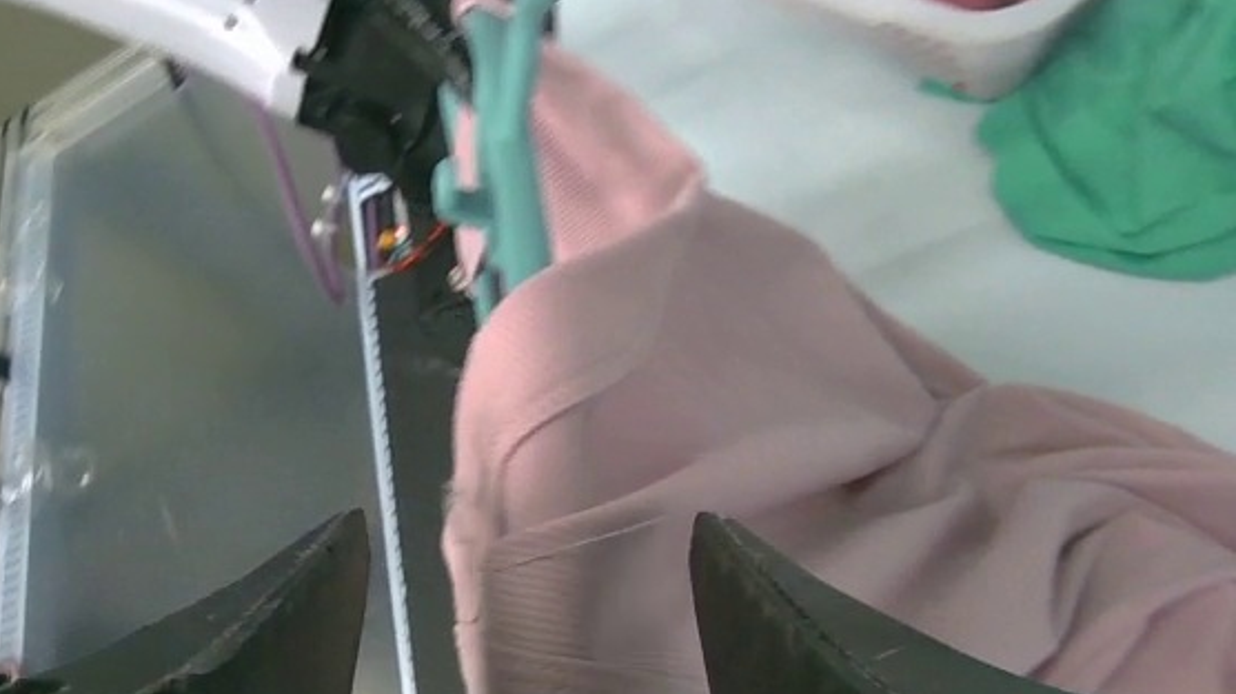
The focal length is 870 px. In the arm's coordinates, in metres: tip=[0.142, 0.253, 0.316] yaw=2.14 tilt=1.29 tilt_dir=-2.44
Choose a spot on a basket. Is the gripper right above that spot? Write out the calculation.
Basket: pixel (953, 45)
Spot straight below the gripper: (537, 529)
Error right in the picture ≈ 0.105 m
Error up in the picture ≈ 0.239 m
Picture right, in the arm's axes = (cos(yaw), sin(yaw)) = (cos(2.14), sin(2.14)) = (-0.539, 0.842)
Picture up, in the arm's axes = (-sin(yaw), cos(yaw)) = (-0.842, -0.539)
Move = error right * picture right + error up * picture up = 0.105 * (-0.539, 0.842) + 0.239 * (-0.842, -0.539) = (-0.258, -0.040) m
Target = tip + move = (0.142, 0.253) + (-0.258, -0.040) = (-0.116, 0.213) m
Distance to move = sqrt((-0.258)^2 + (-0.040)^2) = 0.261 m
Lined up (within 0.02 m)? 0.261 >= 0.02, so no
